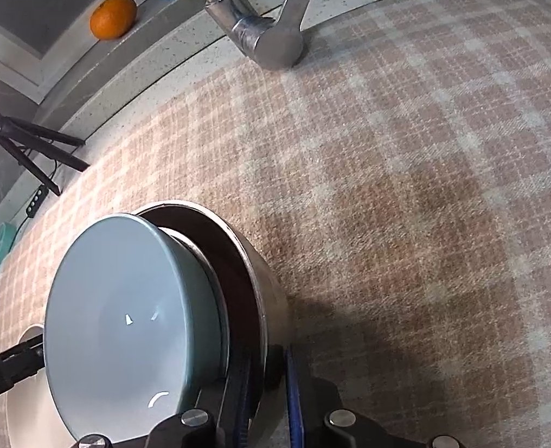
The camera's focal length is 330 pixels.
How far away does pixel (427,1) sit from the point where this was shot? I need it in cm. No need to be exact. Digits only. 23
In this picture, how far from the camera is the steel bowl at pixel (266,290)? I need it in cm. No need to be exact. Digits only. 12
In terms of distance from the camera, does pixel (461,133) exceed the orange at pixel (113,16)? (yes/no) no
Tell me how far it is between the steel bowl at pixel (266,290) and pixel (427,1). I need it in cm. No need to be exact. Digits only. 29
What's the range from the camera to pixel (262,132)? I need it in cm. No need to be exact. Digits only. 25
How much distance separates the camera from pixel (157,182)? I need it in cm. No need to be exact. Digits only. 29
